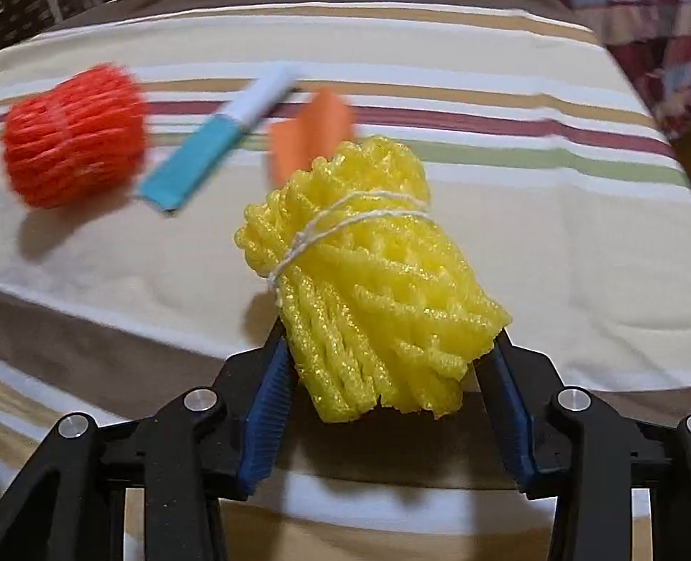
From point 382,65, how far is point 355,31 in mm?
42

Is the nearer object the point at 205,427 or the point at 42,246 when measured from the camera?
the point at 205,427

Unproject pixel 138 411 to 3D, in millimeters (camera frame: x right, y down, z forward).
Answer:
(-65, 43, 125)

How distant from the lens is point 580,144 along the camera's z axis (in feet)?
0.553

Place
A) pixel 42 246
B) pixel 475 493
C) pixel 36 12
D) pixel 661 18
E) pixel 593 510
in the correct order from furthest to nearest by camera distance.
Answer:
pixel 36 12 → pixel 661 18 → pixel 42 246 → pixel 475 493 → pixel 593 510

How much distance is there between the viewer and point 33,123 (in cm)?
13.6

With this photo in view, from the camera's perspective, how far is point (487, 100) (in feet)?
0.617

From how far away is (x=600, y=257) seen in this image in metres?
0.138

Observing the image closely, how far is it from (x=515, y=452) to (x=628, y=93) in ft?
0.699

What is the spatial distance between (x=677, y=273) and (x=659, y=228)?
22 millimetres

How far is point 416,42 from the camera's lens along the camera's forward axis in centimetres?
22.0

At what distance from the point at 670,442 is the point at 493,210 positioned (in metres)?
0.107

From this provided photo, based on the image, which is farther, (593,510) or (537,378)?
(537,378)

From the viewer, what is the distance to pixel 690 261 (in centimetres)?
13.2

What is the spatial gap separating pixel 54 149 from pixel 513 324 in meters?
0.176

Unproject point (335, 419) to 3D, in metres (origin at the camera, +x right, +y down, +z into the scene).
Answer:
(-0.003, 0.029, 0.090)

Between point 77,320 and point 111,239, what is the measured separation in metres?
0.037

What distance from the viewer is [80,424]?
0.071 meters

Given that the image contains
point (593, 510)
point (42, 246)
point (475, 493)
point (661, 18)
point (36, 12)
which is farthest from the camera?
point (36, 12)

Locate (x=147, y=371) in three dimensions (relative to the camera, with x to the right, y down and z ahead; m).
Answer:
(-0.064, 0.031, 0.132)

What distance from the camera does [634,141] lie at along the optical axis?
0.167 metres

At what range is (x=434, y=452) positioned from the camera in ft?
0.371

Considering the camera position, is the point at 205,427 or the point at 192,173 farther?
the point at 192,173
